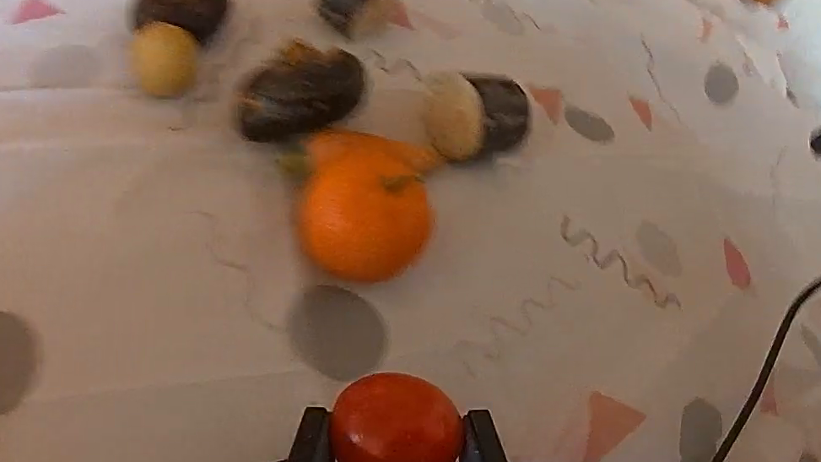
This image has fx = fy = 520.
| the orange at (x=363, y=222) est. width | 4 centimeters |
| the orange at (x=363, y=222) depth estimate | 14 centimeters |
| the small yellow-brown fruit distance from viewpoint | 16 centimeters |
